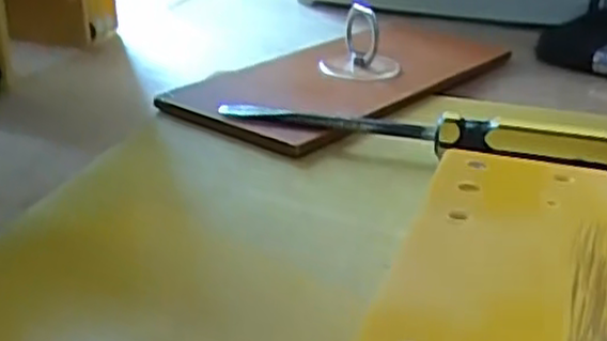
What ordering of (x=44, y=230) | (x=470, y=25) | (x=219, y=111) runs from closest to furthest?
(x=44, y=230) → (x=219, y=111) → (x=470, y=25)

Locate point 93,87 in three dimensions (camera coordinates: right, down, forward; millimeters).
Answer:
(-101, -40, 382)

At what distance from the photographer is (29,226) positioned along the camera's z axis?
0.258 metres

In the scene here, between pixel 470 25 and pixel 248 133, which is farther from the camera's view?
pixel 470 25

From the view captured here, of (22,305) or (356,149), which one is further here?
(356,149)

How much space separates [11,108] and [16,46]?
0.091 metres

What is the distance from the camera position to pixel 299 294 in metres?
0.232

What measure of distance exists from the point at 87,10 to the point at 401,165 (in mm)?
227

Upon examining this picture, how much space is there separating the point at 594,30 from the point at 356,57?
155mm

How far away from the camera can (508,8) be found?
0.497 meters

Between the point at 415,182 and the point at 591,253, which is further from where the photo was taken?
the point at 415,182

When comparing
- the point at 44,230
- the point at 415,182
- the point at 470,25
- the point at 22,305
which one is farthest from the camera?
the point at 470,25

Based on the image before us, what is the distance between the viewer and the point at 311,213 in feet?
0.875

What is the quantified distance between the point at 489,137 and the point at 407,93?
7.9 cm

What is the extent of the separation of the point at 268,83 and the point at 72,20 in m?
0.141

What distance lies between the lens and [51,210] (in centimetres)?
26.6

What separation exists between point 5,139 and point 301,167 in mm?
130

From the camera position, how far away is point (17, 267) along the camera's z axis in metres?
0.234

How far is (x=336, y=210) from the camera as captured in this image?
270mm

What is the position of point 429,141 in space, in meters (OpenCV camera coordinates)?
(0.049, -0.011, 0.306)

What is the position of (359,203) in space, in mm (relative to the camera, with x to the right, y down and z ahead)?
(20, 12, 277)

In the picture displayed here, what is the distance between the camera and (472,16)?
50.6 centimetres

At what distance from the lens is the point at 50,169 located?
0.305m
